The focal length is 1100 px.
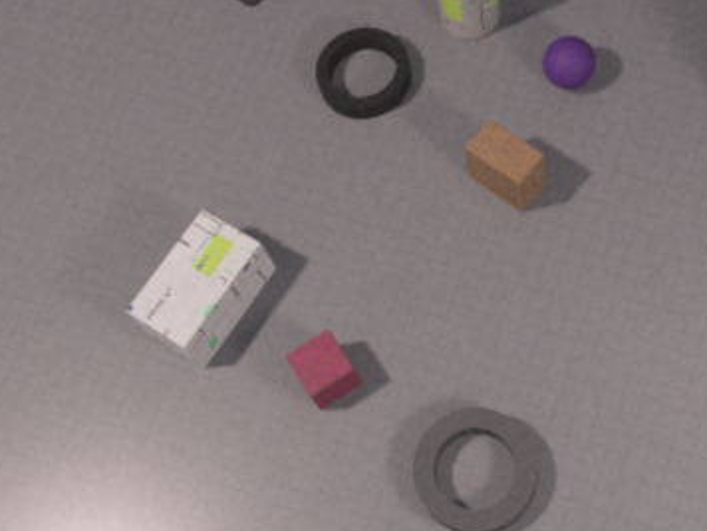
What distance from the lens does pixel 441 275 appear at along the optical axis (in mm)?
1124

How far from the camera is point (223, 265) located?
3.603 feet

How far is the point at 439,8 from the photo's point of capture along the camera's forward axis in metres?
1.210

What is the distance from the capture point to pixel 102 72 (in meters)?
1.298

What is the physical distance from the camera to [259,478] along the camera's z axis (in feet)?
3.533

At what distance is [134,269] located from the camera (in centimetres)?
119.0

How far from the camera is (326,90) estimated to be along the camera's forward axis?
1.206 m

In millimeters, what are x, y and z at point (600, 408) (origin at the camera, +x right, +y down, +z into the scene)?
(235, 136, 1041)

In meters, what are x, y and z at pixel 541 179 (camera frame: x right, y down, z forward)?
(0.192, -0.087, 1.120)

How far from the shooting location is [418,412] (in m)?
1.073
